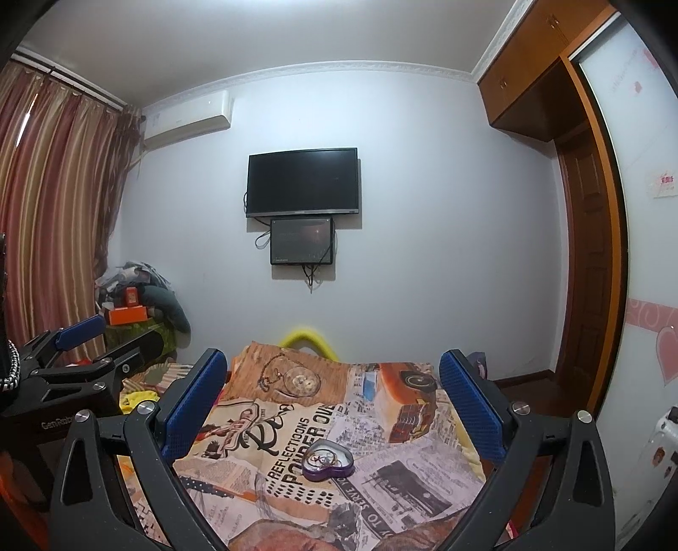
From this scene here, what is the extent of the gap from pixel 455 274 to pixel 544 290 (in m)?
0.861

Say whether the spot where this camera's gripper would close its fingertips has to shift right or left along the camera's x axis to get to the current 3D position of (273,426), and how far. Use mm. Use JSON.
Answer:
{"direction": "left", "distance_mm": 135}

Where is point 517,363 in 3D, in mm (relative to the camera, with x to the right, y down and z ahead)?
(1483, 662, 1610)

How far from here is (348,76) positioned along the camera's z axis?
61.31 inches

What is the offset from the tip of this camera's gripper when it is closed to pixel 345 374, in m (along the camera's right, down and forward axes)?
(0.062, 0.337, 0.866)

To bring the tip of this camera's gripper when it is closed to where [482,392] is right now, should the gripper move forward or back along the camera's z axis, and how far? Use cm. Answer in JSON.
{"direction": "back", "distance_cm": 4.3}

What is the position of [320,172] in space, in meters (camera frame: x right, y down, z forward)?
(-0.063, -0.684, 1.562)

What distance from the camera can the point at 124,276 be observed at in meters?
1.445

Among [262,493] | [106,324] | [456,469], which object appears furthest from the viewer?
[106,324]

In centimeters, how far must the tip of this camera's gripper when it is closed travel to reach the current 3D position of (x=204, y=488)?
40.8

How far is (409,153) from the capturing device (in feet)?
5.153

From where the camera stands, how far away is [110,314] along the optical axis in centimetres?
121.0

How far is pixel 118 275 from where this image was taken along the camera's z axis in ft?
4.786

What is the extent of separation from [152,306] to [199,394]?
1.820 metres

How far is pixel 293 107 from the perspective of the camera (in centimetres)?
160.6

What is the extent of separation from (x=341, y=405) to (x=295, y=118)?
1796 mm

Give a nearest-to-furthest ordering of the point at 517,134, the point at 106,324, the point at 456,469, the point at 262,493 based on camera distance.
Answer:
the point at 262,493 → the point at 456,469 → the point at 106,324 → the point at 517,134

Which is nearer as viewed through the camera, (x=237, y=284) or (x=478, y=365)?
(x=478, y=365)

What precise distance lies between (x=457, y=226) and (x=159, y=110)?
9.019 ft

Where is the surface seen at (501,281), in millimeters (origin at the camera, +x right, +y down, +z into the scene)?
(1214, 6, 1577)

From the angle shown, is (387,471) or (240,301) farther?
(240,301)

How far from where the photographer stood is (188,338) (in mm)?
1778

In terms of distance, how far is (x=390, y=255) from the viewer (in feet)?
5.342

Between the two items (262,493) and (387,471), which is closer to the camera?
(262,493)

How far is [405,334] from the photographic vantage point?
1656 millimetres

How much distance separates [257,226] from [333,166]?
640mm

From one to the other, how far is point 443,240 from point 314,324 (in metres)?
1.014
